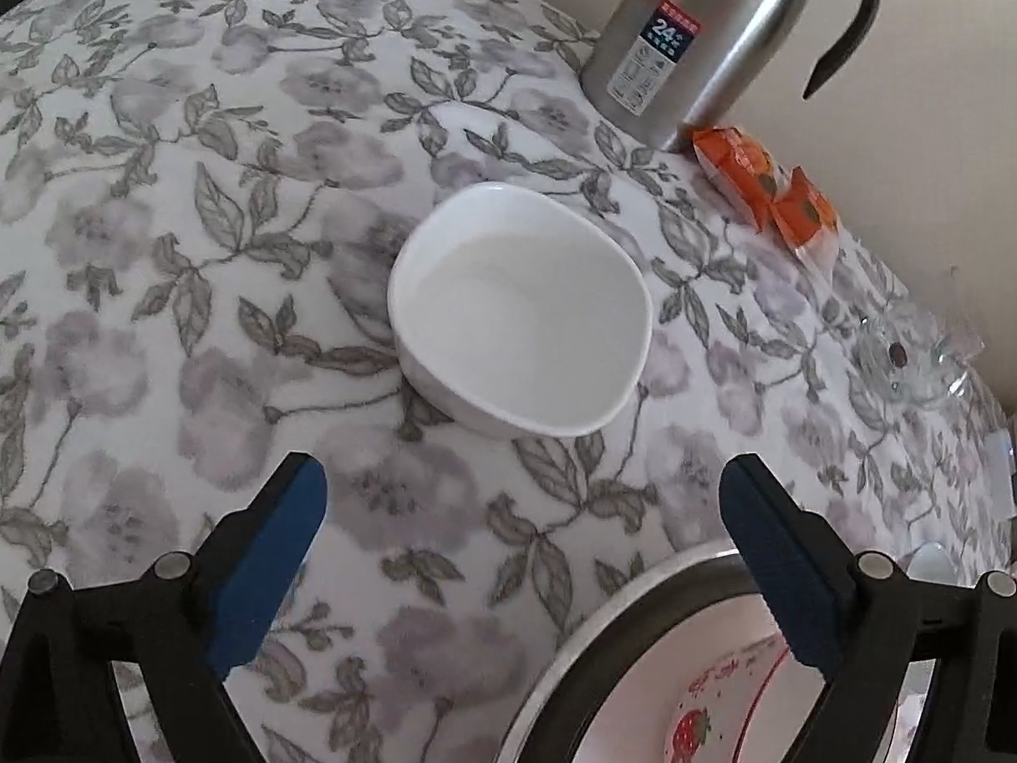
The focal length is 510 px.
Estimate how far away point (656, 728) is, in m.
0.15
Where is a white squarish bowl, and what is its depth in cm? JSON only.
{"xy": [519, 310], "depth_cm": 27.6}
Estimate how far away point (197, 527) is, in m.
0.17
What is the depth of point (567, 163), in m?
0.34
